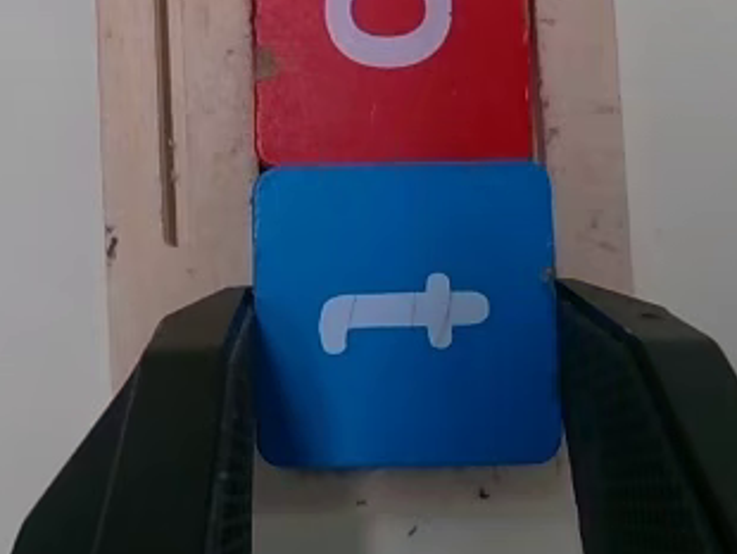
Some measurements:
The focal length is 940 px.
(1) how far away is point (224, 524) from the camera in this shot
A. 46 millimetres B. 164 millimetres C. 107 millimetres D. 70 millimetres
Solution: D.
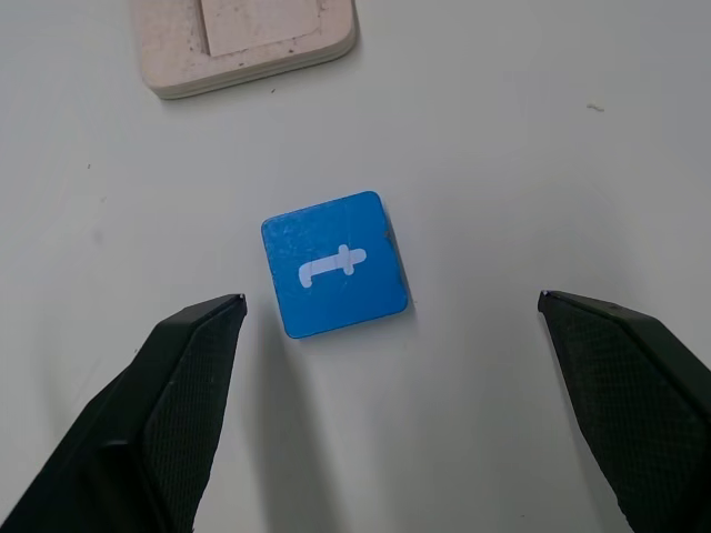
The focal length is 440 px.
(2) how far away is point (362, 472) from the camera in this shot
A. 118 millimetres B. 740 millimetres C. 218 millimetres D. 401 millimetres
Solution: A.
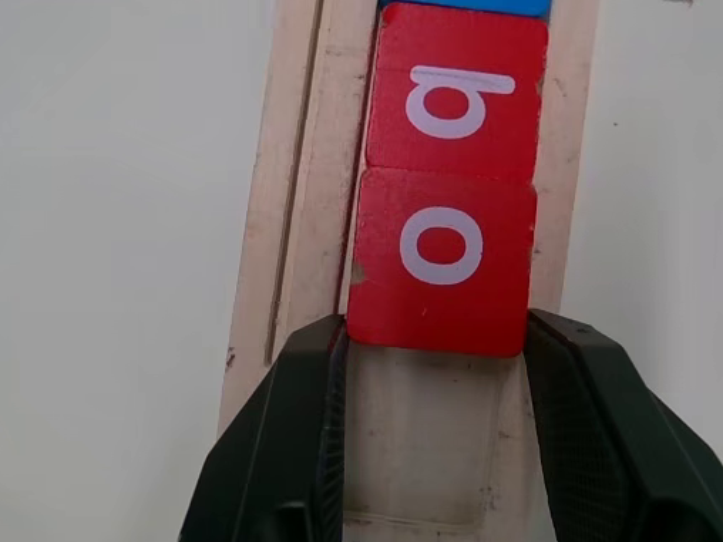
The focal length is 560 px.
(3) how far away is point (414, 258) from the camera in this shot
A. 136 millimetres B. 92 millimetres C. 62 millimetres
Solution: B.
